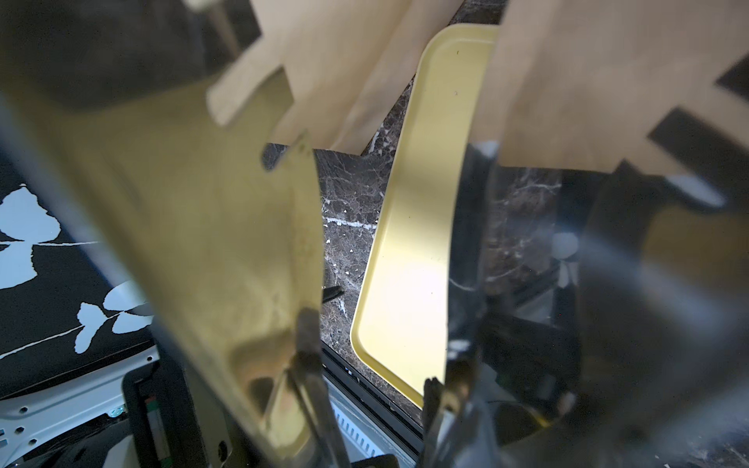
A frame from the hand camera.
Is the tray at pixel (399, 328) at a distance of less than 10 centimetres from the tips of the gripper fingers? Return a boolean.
False
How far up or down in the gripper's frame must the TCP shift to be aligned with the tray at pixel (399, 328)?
Down 16.2 centimetres
